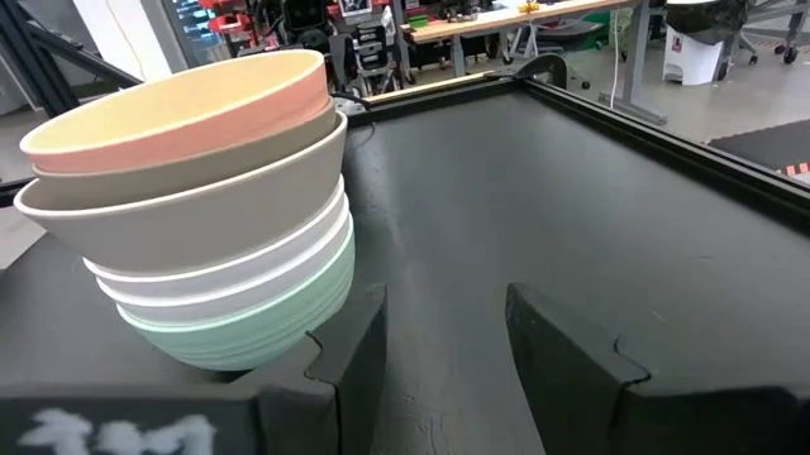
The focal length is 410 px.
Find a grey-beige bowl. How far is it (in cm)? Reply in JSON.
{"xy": [80, 191], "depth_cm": 16.2}
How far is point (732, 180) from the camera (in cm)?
36.5
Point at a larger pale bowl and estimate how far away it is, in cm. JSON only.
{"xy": [179, 233], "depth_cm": 16.6}
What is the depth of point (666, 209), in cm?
36.0
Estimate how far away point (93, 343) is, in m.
0.317
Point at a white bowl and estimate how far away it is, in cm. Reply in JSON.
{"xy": [200, 282], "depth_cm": 18.2}
